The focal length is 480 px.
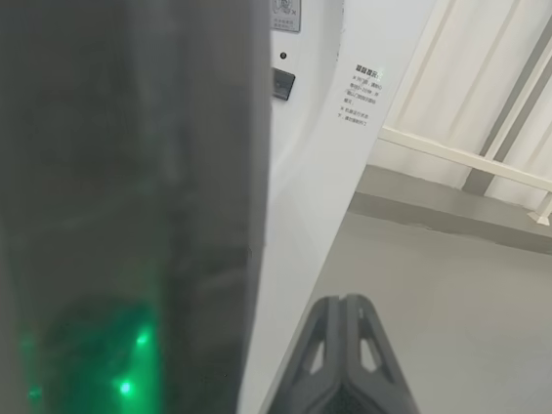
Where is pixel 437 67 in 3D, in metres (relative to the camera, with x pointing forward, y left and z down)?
(1.351, -0.463, -0.402)

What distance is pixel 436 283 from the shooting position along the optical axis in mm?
1154

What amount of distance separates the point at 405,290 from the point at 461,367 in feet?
0.773

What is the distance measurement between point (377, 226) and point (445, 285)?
0.270m

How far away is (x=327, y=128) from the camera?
0.406m

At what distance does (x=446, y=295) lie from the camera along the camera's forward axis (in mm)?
1125

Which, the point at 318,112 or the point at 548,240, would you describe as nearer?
the point at 318,112

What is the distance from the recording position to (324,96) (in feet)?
1.309

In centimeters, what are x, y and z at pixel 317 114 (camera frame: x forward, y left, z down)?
(40.6, -3.5, -7.7)

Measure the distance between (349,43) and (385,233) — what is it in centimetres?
99.2

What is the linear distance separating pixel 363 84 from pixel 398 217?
107.7 cm

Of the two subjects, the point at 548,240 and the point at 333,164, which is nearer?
the point at 333,164

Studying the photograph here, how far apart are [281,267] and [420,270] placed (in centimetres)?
80.7

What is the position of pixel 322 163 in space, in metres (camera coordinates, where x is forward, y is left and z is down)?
(0.421, -0.041, -0.038)

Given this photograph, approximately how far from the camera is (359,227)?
51.40 inches

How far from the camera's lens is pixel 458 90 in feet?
4.581

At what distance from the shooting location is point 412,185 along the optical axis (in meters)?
1.551

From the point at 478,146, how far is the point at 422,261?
51.0cm

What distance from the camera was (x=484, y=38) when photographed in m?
1.319

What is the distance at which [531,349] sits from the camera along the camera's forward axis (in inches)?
40.18

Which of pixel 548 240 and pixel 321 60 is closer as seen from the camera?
pixel 321 60
